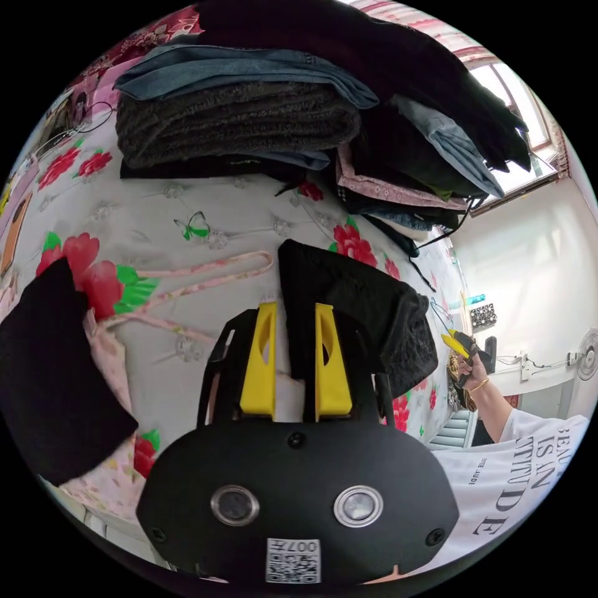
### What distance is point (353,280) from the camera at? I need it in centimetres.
31.2cm

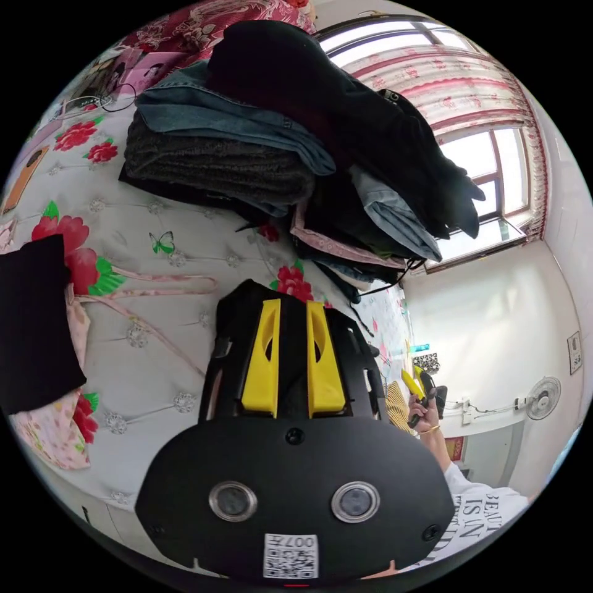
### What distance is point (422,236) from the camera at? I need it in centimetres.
30.1cm

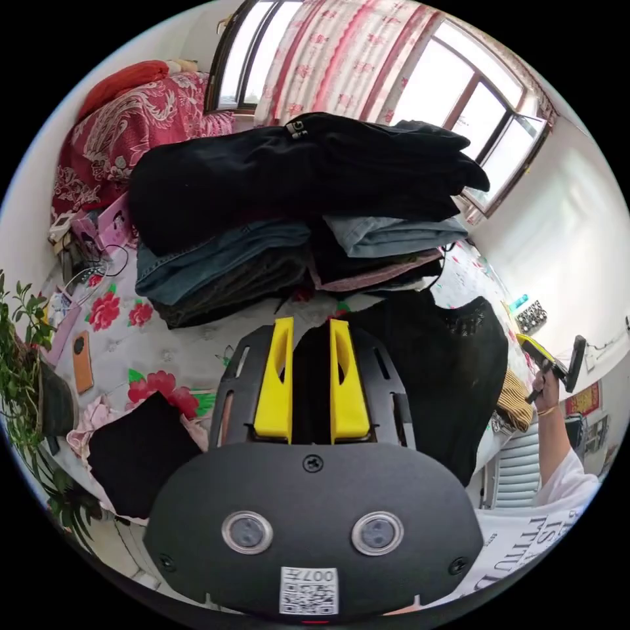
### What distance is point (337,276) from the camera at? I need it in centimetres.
39.7cm

